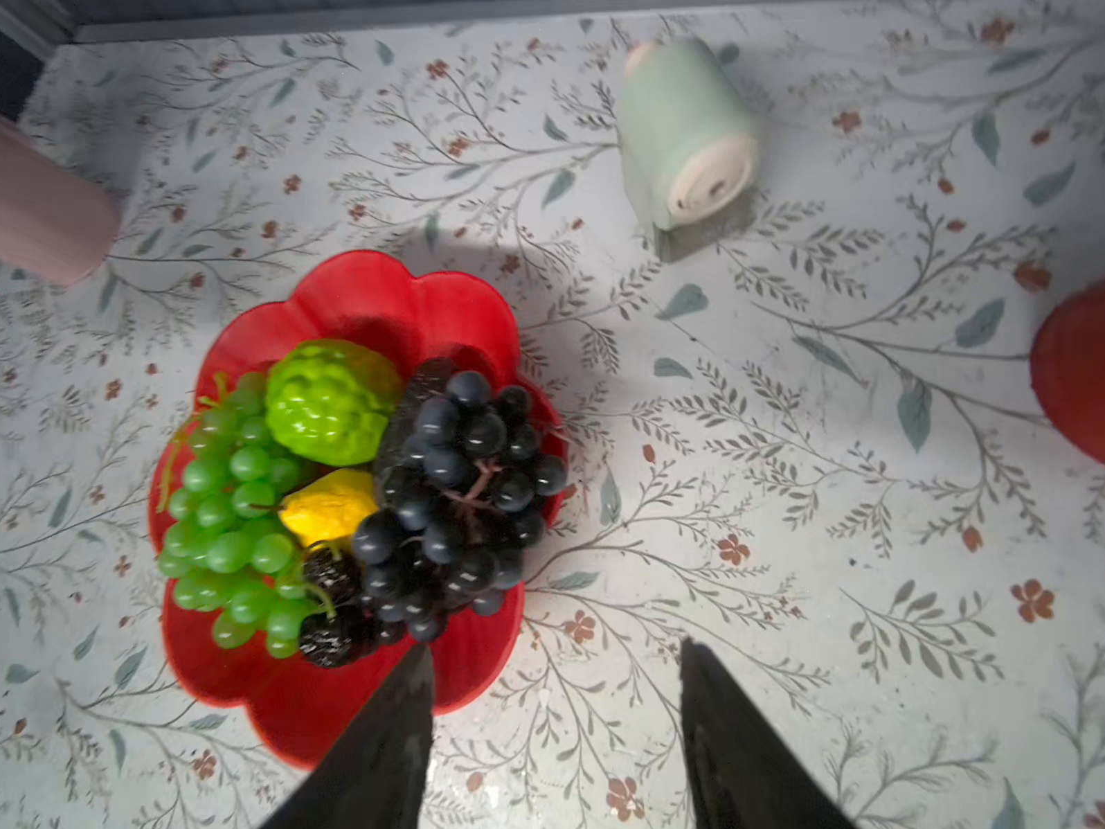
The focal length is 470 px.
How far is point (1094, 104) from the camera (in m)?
0.249
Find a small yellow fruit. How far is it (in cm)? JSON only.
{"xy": [322, 512], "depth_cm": 24.5}
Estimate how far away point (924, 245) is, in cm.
25.5
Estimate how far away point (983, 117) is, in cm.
26.2
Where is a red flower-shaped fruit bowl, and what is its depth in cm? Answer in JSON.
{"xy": [438, 316], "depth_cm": 28.1}
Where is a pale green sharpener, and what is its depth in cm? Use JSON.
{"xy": [692, 134], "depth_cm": 20.5}
